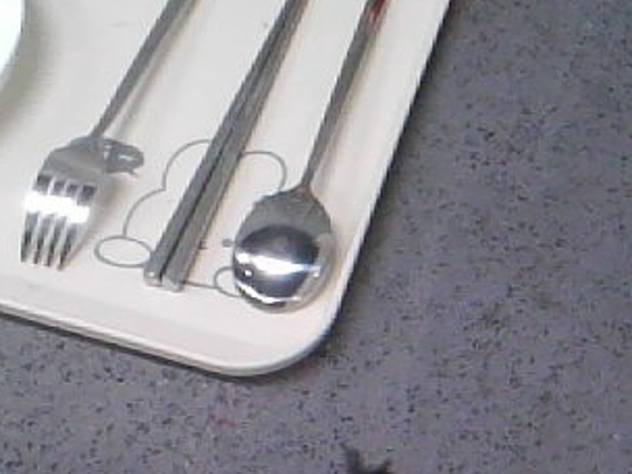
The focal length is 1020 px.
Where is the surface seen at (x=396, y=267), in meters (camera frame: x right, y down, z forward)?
(0.030, 0.011, 0.386)

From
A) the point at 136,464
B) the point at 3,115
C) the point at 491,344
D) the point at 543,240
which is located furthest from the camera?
the point at 3,115

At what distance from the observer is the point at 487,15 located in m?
0.471

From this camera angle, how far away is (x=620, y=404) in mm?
351

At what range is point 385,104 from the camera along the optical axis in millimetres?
434

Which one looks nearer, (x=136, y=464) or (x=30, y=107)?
(x=136, y=464)

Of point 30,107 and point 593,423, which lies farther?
point 30,107

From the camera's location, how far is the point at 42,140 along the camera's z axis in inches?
16.54

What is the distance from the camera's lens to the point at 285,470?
33.6 cm

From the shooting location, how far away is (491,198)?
0.406 meters

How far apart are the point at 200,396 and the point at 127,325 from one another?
39 mm

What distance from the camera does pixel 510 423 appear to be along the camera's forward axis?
347mm

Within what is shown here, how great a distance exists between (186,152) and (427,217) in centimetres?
10.2

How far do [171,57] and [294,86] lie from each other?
0.056 metres

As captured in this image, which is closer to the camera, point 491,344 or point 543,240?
point 491,344

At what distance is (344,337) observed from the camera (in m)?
0.367

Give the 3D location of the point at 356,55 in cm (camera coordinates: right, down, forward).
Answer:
(1.8, -7.9, 44.8)

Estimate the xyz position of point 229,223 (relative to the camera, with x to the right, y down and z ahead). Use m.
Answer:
(-0.033, -0.005, 0.397)

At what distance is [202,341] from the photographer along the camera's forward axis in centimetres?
36.2

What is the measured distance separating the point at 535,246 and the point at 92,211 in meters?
0.172

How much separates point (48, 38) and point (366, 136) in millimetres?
149

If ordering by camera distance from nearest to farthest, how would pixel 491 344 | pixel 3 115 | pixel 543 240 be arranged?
1. pixel 491 344
2. pixel 543 240
3. pixel 3 115

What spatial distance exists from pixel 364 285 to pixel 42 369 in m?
0.119
